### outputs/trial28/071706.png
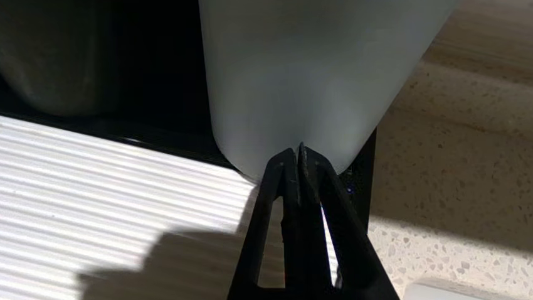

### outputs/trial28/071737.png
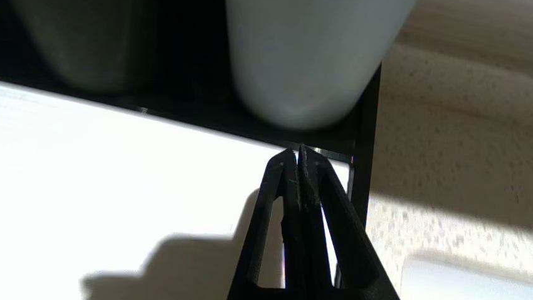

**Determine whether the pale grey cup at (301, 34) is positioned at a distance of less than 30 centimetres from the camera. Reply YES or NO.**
YES

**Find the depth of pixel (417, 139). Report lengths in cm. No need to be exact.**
26 centimetres

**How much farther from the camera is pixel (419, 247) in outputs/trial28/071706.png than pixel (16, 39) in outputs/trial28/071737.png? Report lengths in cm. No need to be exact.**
3 centimetres

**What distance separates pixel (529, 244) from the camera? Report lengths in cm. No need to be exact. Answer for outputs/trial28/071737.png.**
23 centimetres

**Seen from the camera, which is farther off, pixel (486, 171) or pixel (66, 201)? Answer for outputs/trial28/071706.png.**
pixel (486, 171)

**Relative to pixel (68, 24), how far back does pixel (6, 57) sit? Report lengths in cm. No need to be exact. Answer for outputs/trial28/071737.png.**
4 centimetres

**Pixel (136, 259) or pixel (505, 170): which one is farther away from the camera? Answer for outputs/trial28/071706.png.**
pixel (505, 170)

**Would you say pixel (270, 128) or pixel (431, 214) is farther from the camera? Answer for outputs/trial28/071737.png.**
pixel (431, 214)

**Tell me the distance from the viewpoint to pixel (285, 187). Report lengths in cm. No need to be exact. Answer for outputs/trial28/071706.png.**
12 centimetres

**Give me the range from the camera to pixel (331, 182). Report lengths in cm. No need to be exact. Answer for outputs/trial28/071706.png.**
12 centimetres

